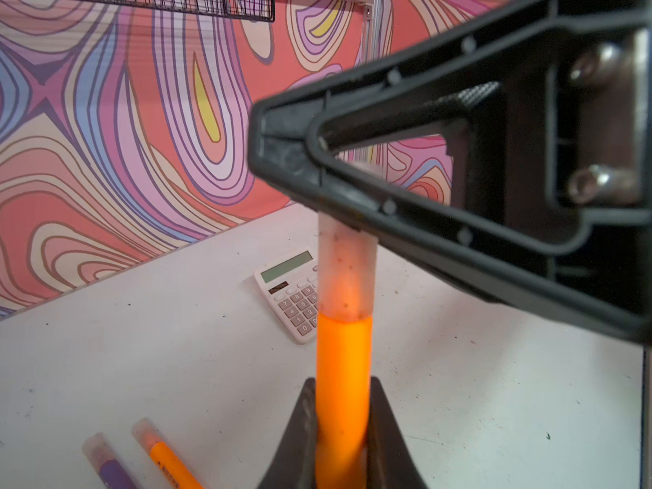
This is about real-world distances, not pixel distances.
straight-line distance the spot at pixel (103, 249) to the spot at pixel (262, 353): 37 centimetres
nearer the camera, the spot at pixel (262, 353) or the spot at pixel (596, 133): The spot at pixel (596, 133)
farther from camera (the spot at pixel (34, 319) vs the spot at pixel (400, 196)): The spot at pixel (34, 319)
the spot at pixel (53, 294) range from camera: 50 centimetres
depth of the spot at pixel (314, 109): 6 centimetres
sensor-to-spot at pixel (103, 249) distance: 52 centimetres
